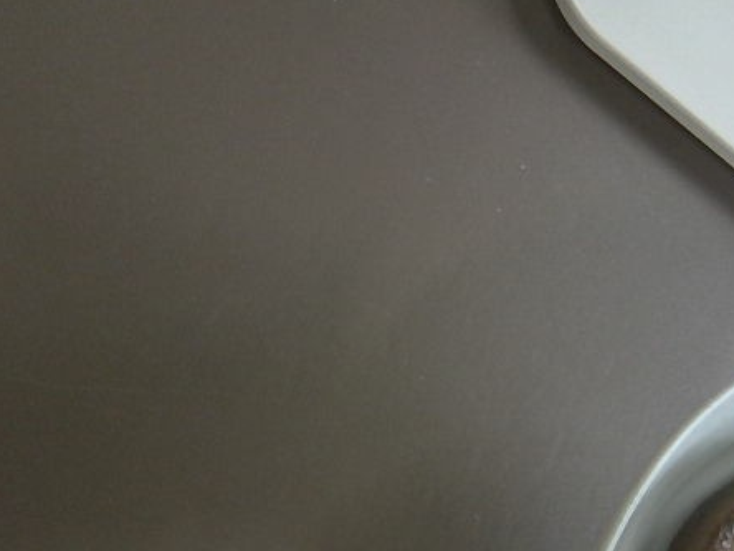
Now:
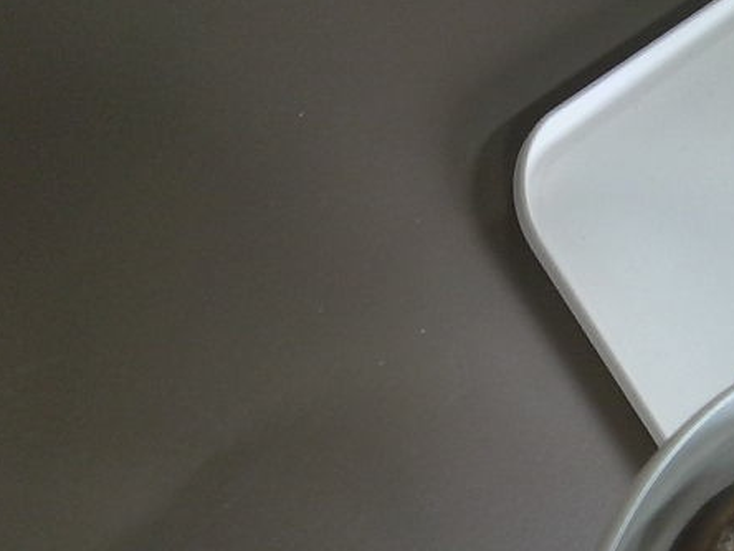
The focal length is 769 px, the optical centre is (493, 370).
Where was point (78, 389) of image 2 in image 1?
[258, 336]
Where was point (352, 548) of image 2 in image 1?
[538, 394]
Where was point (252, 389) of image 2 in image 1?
[399, 284]
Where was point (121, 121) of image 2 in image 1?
[182, 73]
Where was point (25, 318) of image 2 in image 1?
[186, 289]
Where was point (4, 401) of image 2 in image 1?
[202, 369]
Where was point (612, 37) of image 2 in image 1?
out of view
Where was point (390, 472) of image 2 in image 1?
[544, 316]
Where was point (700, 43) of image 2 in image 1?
out of view
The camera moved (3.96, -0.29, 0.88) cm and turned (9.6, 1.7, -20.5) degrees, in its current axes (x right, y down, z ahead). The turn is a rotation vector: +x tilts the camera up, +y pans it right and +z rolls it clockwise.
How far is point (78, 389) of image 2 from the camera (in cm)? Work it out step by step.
Same point in image 1: (258, 336)
Lens distortion: small
Corrected for the turn = (258, 336) rotated by (-9.6, -1.7, 20.5) degrees = (238, 378)
Disparity in x = 238 - 78 = 160 px
Pixels from centre = 238 - 493 = -255 px
Depth = (focal length × move right - pixels from centre × move ahead) / disparity = (769 × 3.96 - (-255) × 0.88) / 160 = (3045.24 - (-224.4)) / 160 = 3269.64 / 160 = 20.4 cm
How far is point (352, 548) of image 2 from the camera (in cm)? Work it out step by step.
Same point in image 1: (538, 394)
Lens distortion: small
Corrected for the turn = (538, 394) rotated by (-9.6, -1.7, 20.5) degrees = (482, 533)
Disparity in x = 482 - 352 = 130 px
Pixels from centre = 482 - 493 = -11 px
Depth = (focal length × move right - pixels from centre × move ahead) / disparity = (769 × 3.96 - (-11) × 0.88) / 130 = (3045.24 - (-9.68)) / 130 = 3054.92 / 130 = 23.5 cm
